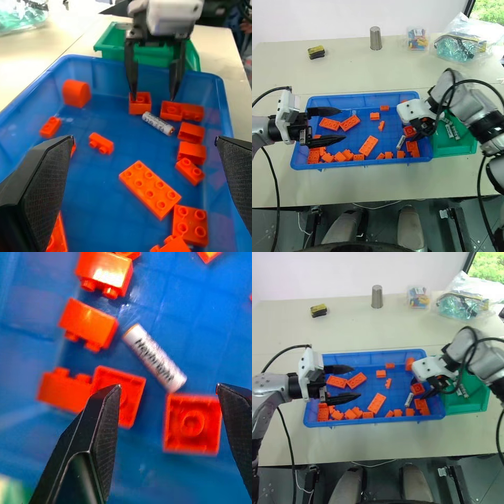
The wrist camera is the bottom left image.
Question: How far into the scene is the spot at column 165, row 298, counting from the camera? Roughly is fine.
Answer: 14 centimeters from the camera.

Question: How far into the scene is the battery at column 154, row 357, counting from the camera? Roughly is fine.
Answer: 14 centimeters from the camera.

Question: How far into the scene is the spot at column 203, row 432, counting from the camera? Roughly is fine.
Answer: 13 centimeters from the camera.

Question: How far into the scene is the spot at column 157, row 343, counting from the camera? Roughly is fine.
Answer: 14 centimeters from the camera.

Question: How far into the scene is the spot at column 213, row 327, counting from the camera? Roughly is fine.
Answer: 14 centimeters from the camera.

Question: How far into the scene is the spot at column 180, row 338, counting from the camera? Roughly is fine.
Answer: 14 centimeters from the camera.

